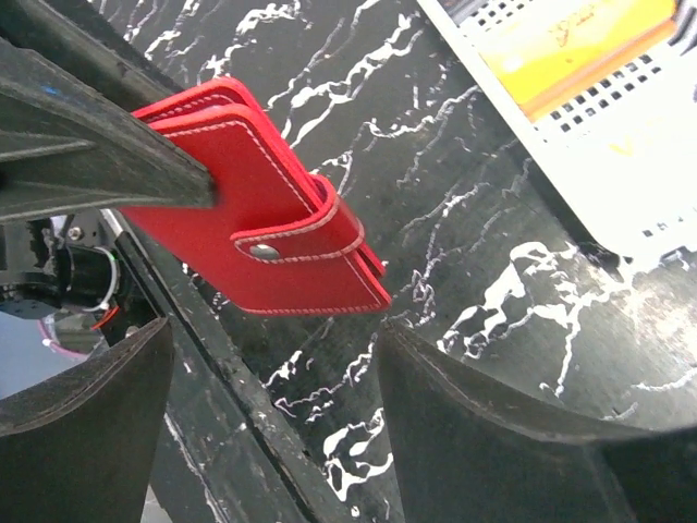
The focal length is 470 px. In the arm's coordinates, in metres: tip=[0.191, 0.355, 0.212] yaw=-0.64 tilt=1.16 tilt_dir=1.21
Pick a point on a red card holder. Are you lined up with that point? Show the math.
Red card holder: pixel (273, 245)
Spot straight below the gripper: (433, 345)
Gap right in the picture ≈ 0.002 m
Gap up in the picture ≈ 0.025 m
Picture right, in the arm's axes = (cos(yaw), sin(yaw)) = (cos(-0.64), sin(-0.64)) = (0.802, -0.597)
Picture up, in the arm's axes = (-sin(yaw), cos(yaw)) = (0.597, 0.802)
Move = gap right · picture right + gap up · picture up = 0.002 · (0.802, -0.597) + 0.025 · (0.597, 0.802) = (0.017, 0.019) m
Target = tip + move = (0.191, 0.355) + (0.017, 0.019) = (0.208, 0.374) m
Length of the move = √(0.017² + 0.019²) = 0.025 m
Lined up (within 0.02 m)? 0.025 ≥ 0.02, so no
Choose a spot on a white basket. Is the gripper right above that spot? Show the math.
White basket: pixel (643, 231)
Spot straight below the gripper: (433, 345)
Gap right in the picture ≈ 0.118 m
Gap up in the picture ≈ 0.056 m
Picture right, in the arm's axes = (cos(yaw), sin(yaw)) = (cos(-0.64), sin(-0.64)) = (0.802, -0.597)
Picture up, in the arm's axes = (-sin(yaw), cos(yaw)) = (0.597, 0.802)
Move = gap right · picture right + gap up · picture up = 0.118 · (0.802, -0.597) + 0.056 · (0.597, 0.802) = (0.128, -0.026) m
Target = tip + move = (0.191, 0.355) + (0.128, -0.026) = (0.319, 0.329) m
Length of the move = √(0.128² + (-0.026)²) = 0.131 m
Lined up (within 0.02 m)? 0.131 ≥ 0.02, so no
